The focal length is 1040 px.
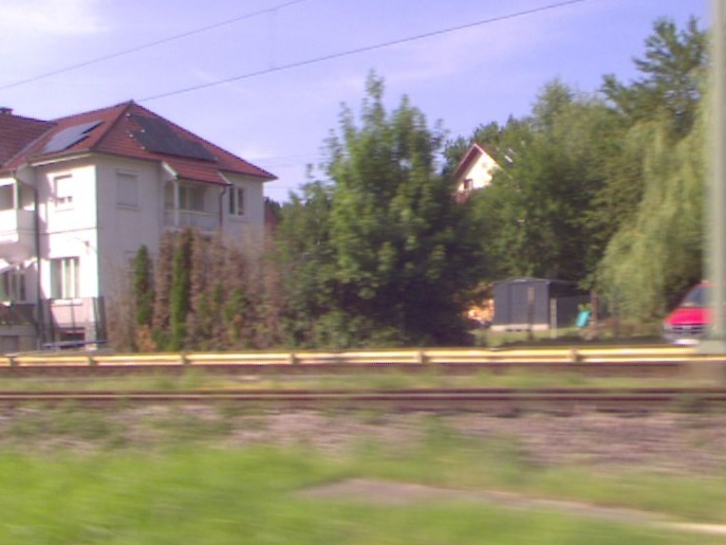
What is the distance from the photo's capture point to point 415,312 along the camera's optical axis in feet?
98.1

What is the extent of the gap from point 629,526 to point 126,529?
2.93 m

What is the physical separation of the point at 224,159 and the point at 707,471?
4725 cm

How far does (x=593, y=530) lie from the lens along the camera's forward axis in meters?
5.40

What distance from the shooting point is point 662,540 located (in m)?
5.61

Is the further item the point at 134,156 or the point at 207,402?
the point at 134,156

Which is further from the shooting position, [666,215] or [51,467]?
[666,215]

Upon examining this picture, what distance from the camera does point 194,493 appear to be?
7246mm

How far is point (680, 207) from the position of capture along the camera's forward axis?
3304 cm

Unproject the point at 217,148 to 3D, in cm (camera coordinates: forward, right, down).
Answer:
(5405, -721, -591)

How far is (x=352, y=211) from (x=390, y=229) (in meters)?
1.38

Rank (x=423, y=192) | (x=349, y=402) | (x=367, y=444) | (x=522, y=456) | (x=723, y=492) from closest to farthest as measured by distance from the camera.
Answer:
(x=723, y=492) < (x=522, y=456) < (x=367, y=444) < (x=349, y=402) < (x=423, y=192)

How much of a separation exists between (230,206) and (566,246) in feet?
56.8

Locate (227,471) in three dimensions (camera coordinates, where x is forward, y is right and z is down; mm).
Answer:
(8147, -1043, 1493)

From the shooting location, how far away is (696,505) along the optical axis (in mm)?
6545

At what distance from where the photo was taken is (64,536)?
6507mm

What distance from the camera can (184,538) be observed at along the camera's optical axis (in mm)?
6319

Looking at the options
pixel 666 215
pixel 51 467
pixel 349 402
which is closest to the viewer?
pixel 51 467

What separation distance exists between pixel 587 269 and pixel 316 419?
35992 millimetres

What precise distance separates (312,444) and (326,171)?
22.3 m

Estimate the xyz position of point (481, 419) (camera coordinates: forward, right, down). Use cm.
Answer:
(961, 112, 133)

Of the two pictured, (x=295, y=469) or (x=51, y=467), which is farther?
(x=51, y=467)

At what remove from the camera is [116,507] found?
699cm
